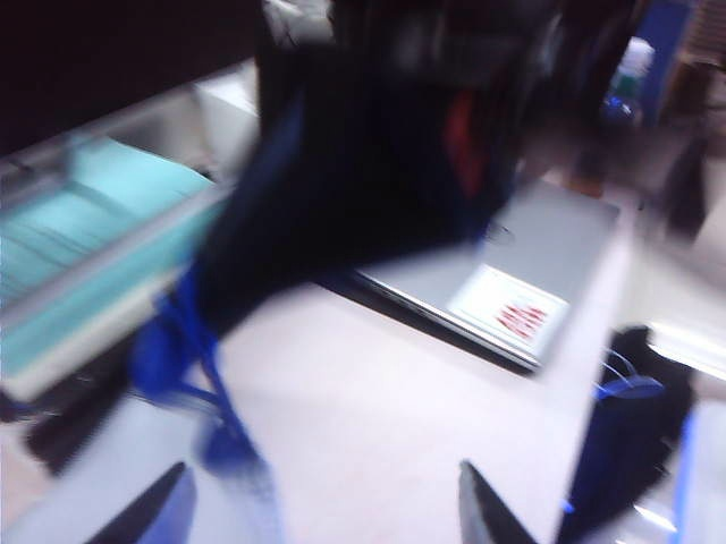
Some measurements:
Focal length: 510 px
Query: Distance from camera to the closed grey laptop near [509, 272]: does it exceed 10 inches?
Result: yes
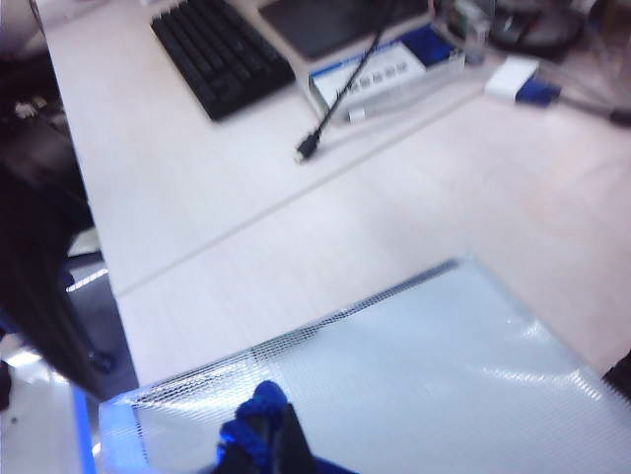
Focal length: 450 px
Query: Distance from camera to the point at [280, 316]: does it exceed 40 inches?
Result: no
